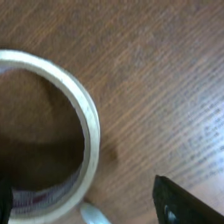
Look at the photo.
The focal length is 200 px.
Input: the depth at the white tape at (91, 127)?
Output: 94 mm.
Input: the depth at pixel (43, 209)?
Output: 101 mm.
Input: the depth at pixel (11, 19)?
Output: 108 mm.
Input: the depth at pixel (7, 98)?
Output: 114 mm.
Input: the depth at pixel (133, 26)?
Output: 113 mm.
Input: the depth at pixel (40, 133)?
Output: 118 mm.
